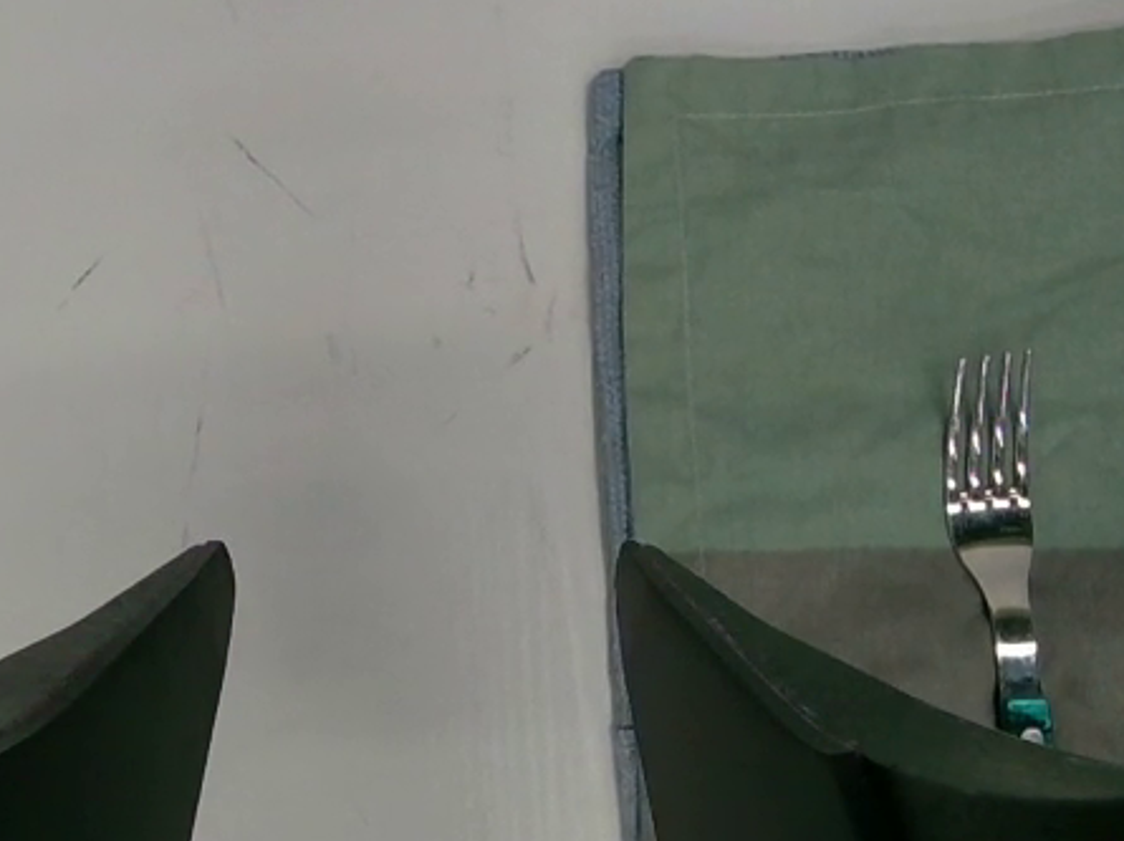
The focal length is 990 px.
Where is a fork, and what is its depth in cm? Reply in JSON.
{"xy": [988, 425], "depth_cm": 29.6}
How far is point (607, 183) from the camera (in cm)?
32.6
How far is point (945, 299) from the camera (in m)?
0.30
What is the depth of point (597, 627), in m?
0.32
